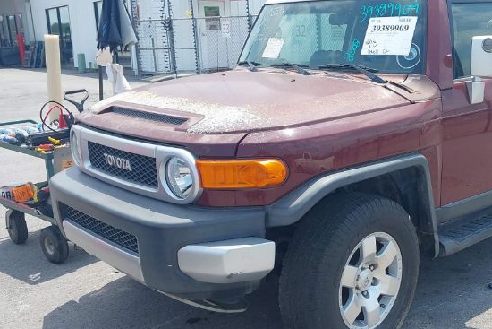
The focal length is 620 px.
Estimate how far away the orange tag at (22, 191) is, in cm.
515.2
